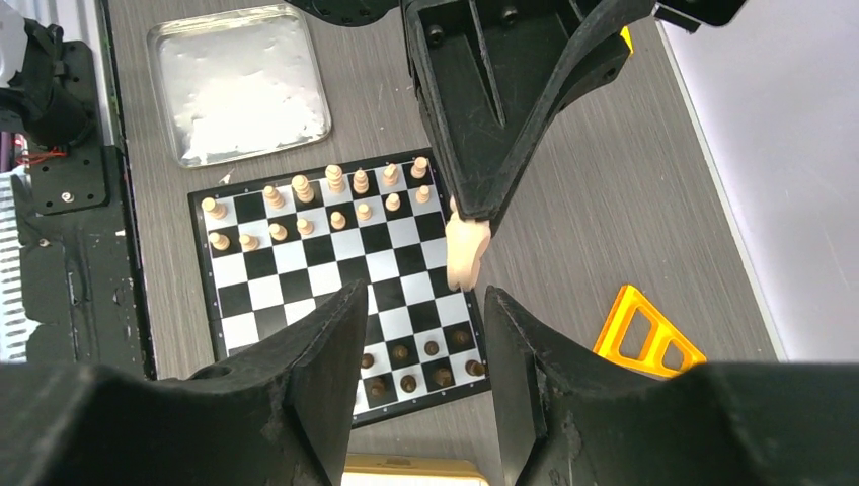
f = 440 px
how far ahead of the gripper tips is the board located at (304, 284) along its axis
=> 0.183 meters
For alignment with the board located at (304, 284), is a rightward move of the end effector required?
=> No
